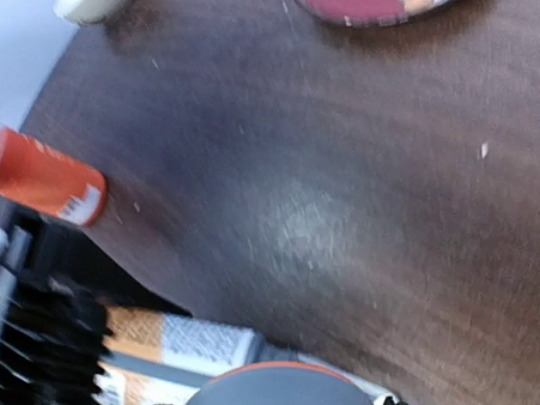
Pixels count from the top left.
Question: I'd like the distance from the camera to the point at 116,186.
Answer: 13.3 inches

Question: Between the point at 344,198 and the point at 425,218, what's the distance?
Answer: 1.9 inches

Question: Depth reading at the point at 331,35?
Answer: 10.7 inches

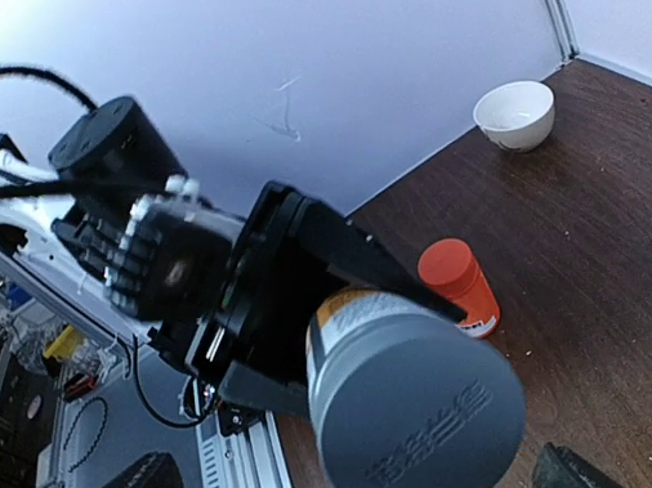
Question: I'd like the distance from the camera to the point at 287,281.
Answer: 7.5 inches

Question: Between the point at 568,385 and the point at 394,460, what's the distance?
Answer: 13.1 inches

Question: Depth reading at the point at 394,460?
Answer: 3.6 inches

